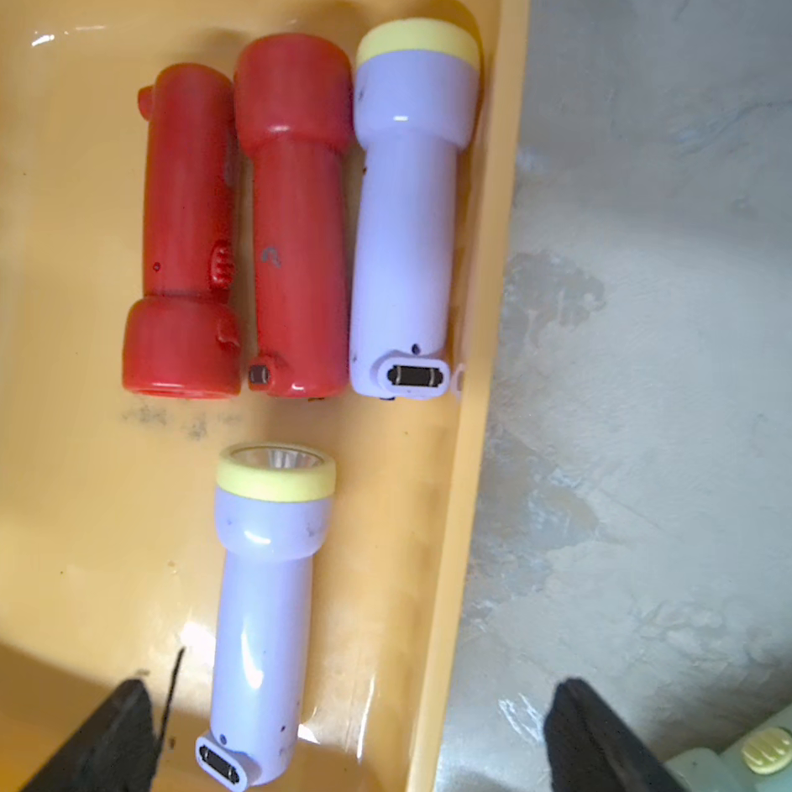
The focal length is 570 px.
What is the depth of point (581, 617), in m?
0.227
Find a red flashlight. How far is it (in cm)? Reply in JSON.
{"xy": [181, 233], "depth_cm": 21.8}
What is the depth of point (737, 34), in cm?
21.3
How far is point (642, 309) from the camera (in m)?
0.221
